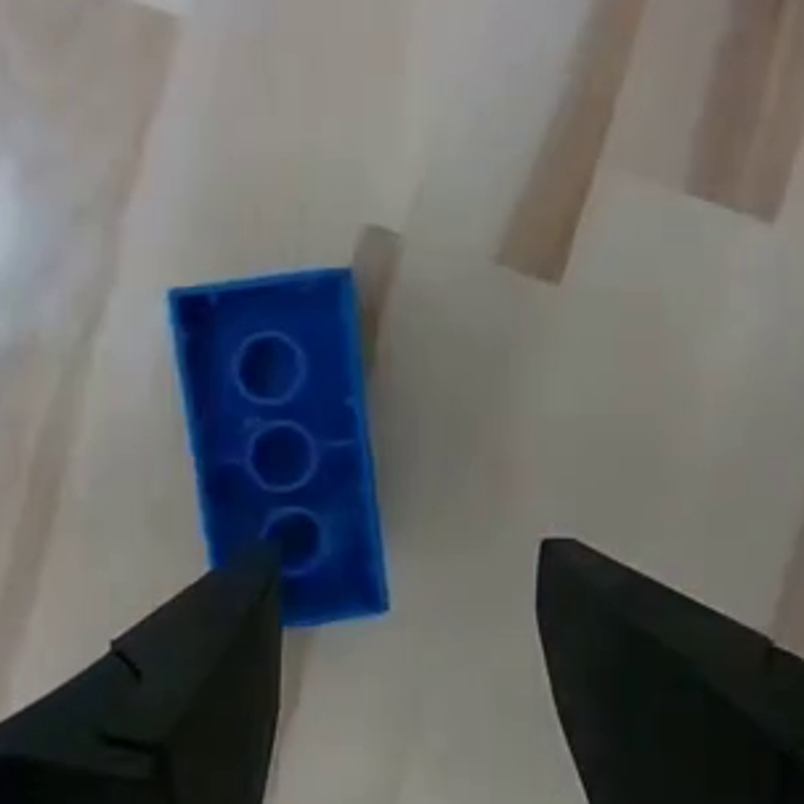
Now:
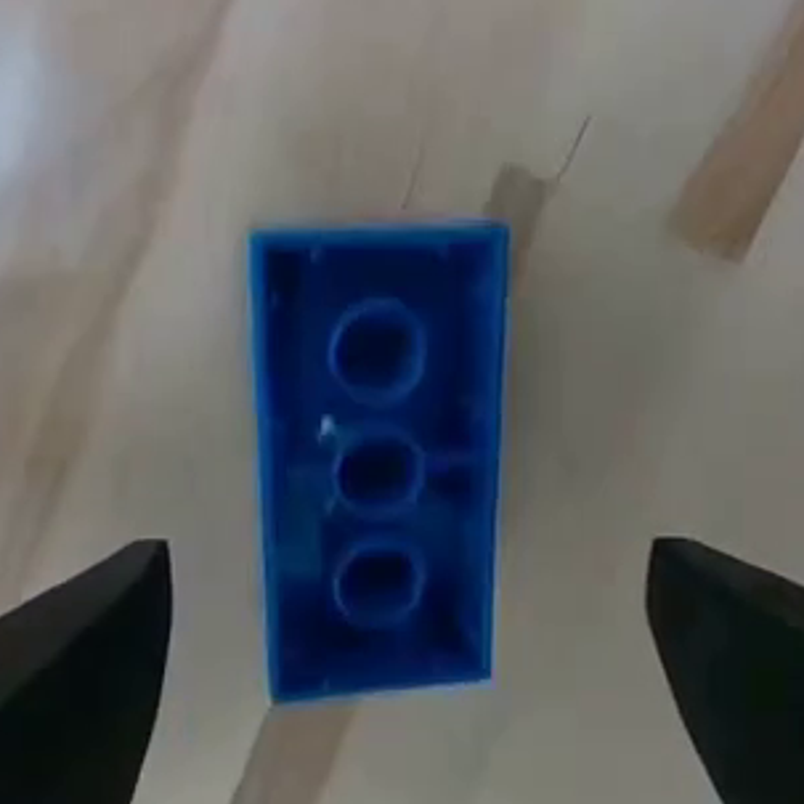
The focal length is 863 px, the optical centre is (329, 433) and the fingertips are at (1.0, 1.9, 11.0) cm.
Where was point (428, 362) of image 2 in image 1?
[308, 371]
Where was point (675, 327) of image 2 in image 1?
[515, 335]
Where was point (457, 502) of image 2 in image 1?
[347, 478]
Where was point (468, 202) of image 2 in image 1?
[340, 256]
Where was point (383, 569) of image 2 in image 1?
[295, 531]
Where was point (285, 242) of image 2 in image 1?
[191, 293]
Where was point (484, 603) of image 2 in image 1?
[375, 553]
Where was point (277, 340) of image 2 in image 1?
[193, 365]
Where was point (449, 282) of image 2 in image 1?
[317, 311]
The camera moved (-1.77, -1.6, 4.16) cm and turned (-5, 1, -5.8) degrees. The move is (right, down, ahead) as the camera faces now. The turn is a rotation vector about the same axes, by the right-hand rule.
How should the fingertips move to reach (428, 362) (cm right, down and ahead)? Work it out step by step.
Match in image 1: (308, 371)
Lens distortion: small
With the camera's turn undone = (308, 371) rotated by (5, -1, 5.8) degrees = (303, 292)
Shift in x = 303 − 428 = -125 px
Pixels from centre = 303 − 329 = -26 px
Depth = (focal length × move right − pixels from centre × move ahead) ÷ shift = (863 × (-1.77) − (-26) × 4.16) ÷ (-125) = (-1527.51 − (-108.16)) ÷ (-125) = -1419.35 ÷ (-125) = 11.4 cm
Right of the camera = (x − centre x) × depth ÷ focal length = (428 − 329) × 11.4 ÷ 863 = 1.3 cm
Down from the camera = (y − centre y) × depth ÷ focal length = (362 − 433) × 11.4 ÷ 863 = -0.9 cm
From the fingertips = (right, down, depth) − fingertips = (1.3, -0.9, 11.4) − (1.0, 1.9, 11.0) = (0.3, -2.8, 0.4) cm
Would closing now pinch that exact spot? no
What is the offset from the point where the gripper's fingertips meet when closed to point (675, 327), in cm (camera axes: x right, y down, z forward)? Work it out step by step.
Match in image 1: (515, 335)
Lens distortion: small
With the camera's turn undone = (515, 335) rotated by (5, -1, 5.8) degrees = (514, 277)
Shift in x = 514 − 675 = -161 px
Pixels from centre = 514 − 329 = 185 px
Depth = (focal length × move right − pixels from centre × move ahead) ÷ shift = (863 × (-1.77) − 185 × 4.16) ÷ (-161) = (-1527.51 − 769.6) ÷ (-161) = -2297.11 ÷ (-161) = 14.3 cm
Right of the camera = (x − centre x) × depth ÷ focal length = (675 − 329) × 14.3 ÷ 863 = 5.7 cm
Down from the camera = (y − centre y) × depth ÷ focal length = (327 − 433) × 14.3 ÷ 863 = -1.8 cm
From the fingertips = (right, down, depth) − fingertips = (5.7, -1.8, 14.3) − (1.0, 1.9, 11.0) = (4.7, -3.7, 3.3) cm
Would closing now pinch that exact spot? no
